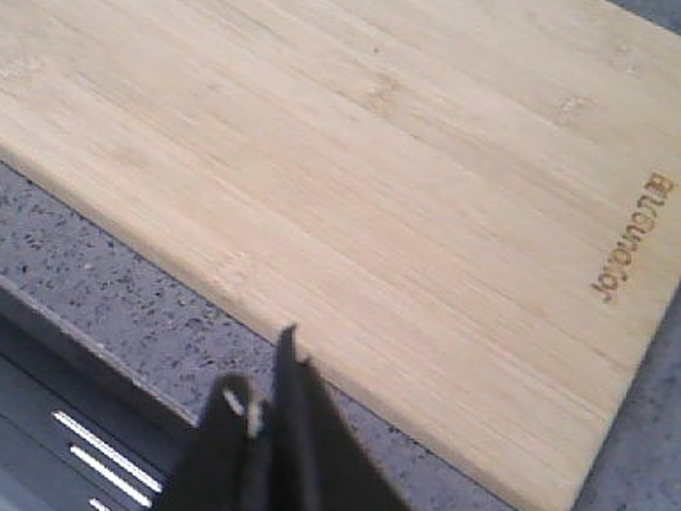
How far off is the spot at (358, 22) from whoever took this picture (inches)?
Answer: 15.9 inches
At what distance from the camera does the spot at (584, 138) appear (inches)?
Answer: 15.3 inches
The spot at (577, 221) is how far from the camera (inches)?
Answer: 14.4 inches
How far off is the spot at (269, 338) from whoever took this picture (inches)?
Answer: 13.1 inches
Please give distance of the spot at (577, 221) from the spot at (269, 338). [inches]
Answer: 5.3 inches
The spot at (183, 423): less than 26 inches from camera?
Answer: yes
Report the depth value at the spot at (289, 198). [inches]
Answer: 13.8 inches
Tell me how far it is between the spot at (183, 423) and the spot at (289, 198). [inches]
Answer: 3.8 inches
